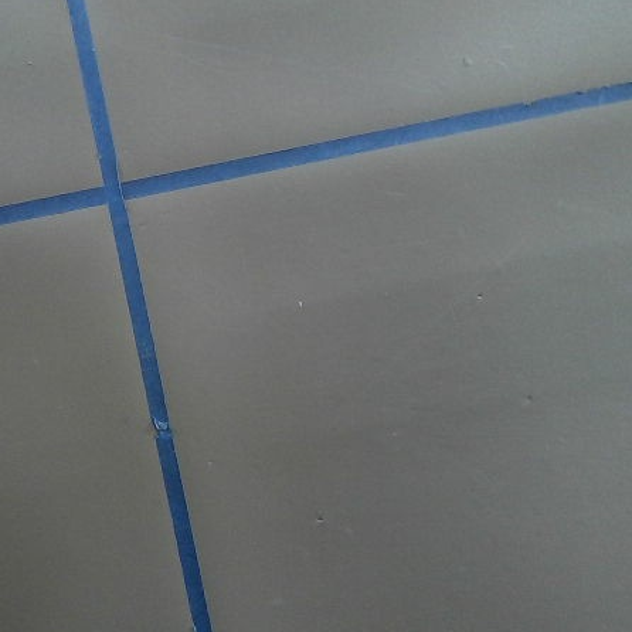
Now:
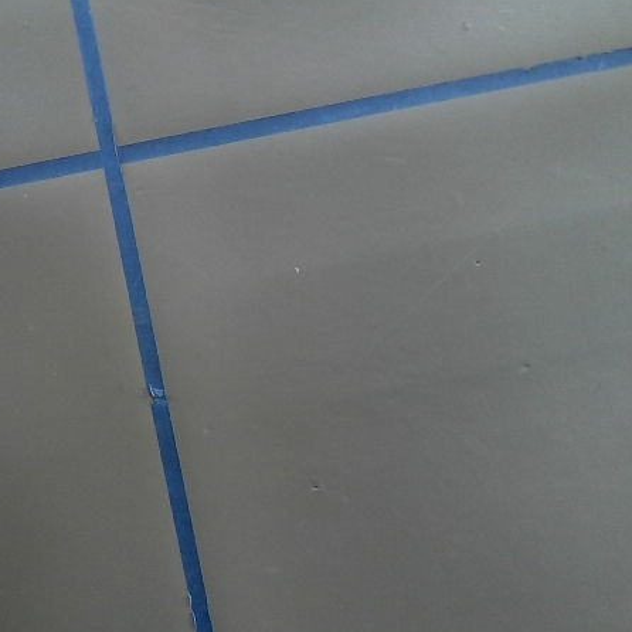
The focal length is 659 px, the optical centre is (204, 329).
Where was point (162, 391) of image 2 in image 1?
[166, 424]
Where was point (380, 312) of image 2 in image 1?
[382, 345]
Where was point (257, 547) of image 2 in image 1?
[261, 579]
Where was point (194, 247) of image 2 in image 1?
[198, 281]
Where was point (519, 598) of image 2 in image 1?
[522, 629]
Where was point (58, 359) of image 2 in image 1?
[63, 392]
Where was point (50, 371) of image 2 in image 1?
[55, 405]
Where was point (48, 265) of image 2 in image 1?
[54, 300]
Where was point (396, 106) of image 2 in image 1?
[397, 142]
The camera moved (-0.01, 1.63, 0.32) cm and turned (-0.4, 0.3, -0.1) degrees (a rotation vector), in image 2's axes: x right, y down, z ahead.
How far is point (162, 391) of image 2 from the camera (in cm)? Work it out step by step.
Match in image 1: (166, 424)
Lens distortion: small
Corrected for the turn = (166, 424) rotated by (0.4, -0.3, 0.1) degrees = (162, 419)
Shift in y = 419 - 391 = 28 px
Pixels from centre = 419 - 329 = 90 px
Depth = (focal length * move down - pixels from centre * move ahead) / shift = (659 * 1.63 - 90 * 0.32) / 28 = (1074.17 - 28.8) / 28 = 1045.37 / 28 = 37.3 cm
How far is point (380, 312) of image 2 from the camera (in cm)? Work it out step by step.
Match in image 1: (382, 345)
Lens distortion: small
Corrected for the turn = (382, 345) rotated by (0.4, -0.3, 0.1) degrees = (378, 341)
Shift in y = 341 - 312 = 29 px
Pixels from centre = 341 - 329 = 12 px
Depth = (focal length * move down - pixels from centre * move ahead) / shift = (659 * 1.63 - 12 * 0.32) / 29 = (1074.17 - 3.84) / 29 = 1070.33 / 29 = 36.9 cm
